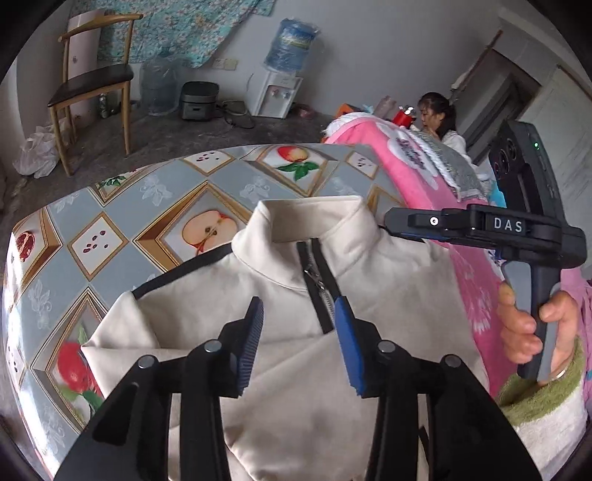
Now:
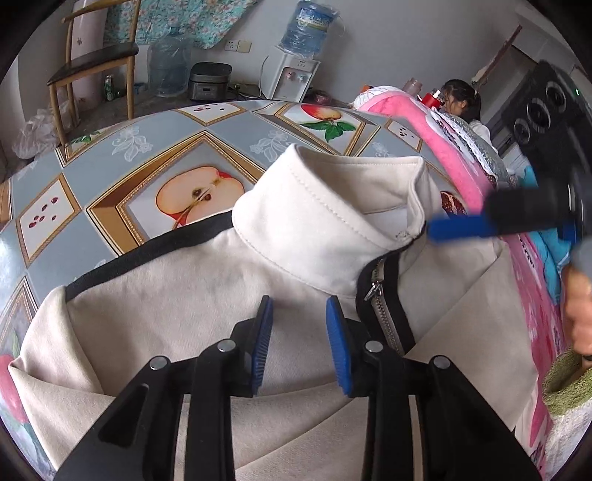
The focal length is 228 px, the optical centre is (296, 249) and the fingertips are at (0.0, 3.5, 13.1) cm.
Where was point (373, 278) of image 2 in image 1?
[315, 278]
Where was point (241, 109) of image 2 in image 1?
[231, 157]
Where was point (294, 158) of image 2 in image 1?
[264, 207]
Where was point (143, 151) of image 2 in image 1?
[166, 198]
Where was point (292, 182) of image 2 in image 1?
[264, 223]
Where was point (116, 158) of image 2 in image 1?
[147, 203]
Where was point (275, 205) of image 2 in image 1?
[256, 237]
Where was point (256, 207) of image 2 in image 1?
[245, 239]
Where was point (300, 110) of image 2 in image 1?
[276, 153]
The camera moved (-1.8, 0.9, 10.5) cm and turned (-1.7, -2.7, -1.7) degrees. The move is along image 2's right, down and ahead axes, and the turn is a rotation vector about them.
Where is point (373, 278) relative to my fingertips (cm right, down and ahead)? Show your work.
Same point in image 1: (315, 278)
Lens distortion: small
Without the rotation = (315, 278) rotated by (1.7, 2.7, 1.7) degrees = (325, 272)
Parallax in x = 325 − 373 = -48 px
Pixels from centre = 325 − 296 = 29 px
Depth = (focal length × move right − pixels from centre × move ahead) ÷ parallax = (228 × (-1.8) − 29 × 10.5) ÷ (-48) = (-410.4 − 304.5) ÷ (-48) = -714.9 ÷ (-48) = 14.9 cm
Right of the camera ≈ 5.3 cm
Down from the camera ≈ 2.0 cm
Offset = (right, down, depth) − fingertips = (5.3, 2.0, 14.9) − (0.0, 3.5, 13.1) = (5.3, -1.5, 1.8) cm
Would closing now pinch that exact spot? no
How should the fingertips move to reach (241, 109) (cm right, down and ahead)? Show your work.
Same point in image 1: (231, 157)
Lens distortion: too large to triangulate
Depth by eye ≈ 23.5 cm
Right of the camera ≈ -6.7 cm
Down from the camera ≈ -17.1 cm
Offset = (right, down, depth) − fingertips = (-6.7, -17.1, 23.5) − (0.0, 3.5, 13.1) = (-6.7, -20.6, 10.4) cm
Would closing now pinch that exact spot? no
